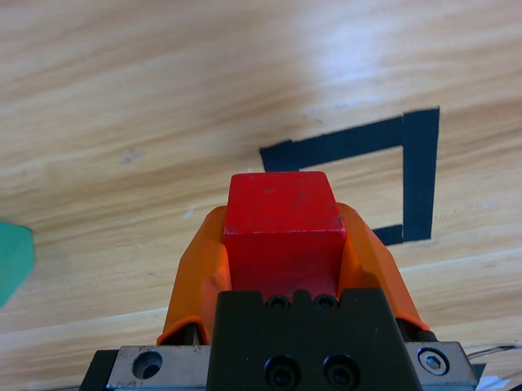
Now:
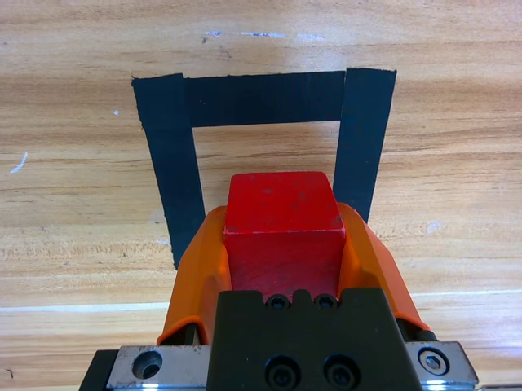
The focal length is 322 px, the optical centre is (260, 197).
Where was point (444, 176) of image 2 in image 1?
[490, 167]
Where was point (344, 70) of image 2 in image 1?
[401, 115]
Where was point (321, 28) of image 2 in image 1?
[382, 93]
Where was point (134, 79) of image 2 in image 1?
[259, 149]
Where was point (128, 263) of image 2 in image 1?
hidden
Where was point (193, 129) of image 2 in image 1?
[300, 171]
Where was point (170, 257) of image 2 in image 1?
hidden
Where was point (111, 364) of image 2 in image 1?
on the gripper
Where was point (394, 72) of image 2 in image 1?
[438, 108]
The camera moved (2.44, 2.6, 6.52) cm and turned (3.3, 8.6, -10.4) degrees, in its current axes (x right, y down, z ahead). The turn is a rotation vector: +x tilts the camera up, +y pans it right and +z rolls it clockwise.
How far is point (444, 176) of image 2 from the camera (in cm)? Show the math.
In image 1: (490, 167)
Lens distortion: small
With the camera's turn undone = (490, 167) rotated by (-3.3, -8.6, 10.4) degrees = (424, 222)
Parallax in y = 222 - 176 = 46 px
Pixels from centre = 222 - 197 = 25 px
Depth = (focal length * move down - pixels from centre * move ahead) / parallax = (322 * 2.6 - 25 * 6.52) / 46 = (837.2 - 163) / 46 = 674.2 / 46 = 14.7 cm
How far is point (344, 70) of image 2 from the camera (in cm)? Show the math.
In image 1: (401, 115)
Lens distortion: small
With the camera's turn undone = (401, 115) rotated by (-3.3, -8.6, 10.4) degrees = (355, 159)
Parallax in y = 159 - 70 = 89 px
Pixels from centre = 159 - 197 = -38 px
Depth = (focal length * move down - pixels from centre * move ahead) / parallax = (322 * 2.6 - (-38) * 6.52) / 89 = (837.2 - (-247.76)) / 89 = 1084.96 / 89 = 12.2 cm
